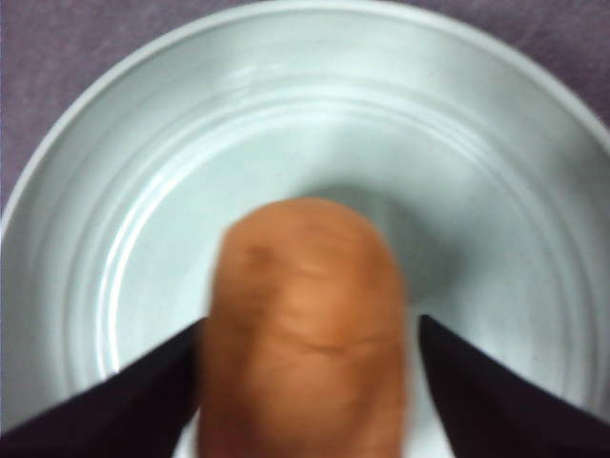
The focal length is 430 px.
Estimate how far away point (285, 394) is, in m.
0.09
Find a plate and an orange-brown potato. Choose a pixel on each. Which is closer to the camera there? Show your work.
Plate: pixel (388, 110), depth ≈ 12.6 cm
Orange-brown potato: pixel (303, 372), depth ≈ 8.6 cm
Comparison: 8.6 < 12.6
Answer: orange-brown potato
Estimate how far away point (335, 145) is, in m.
0.13
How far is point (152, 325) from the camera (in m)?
0.14
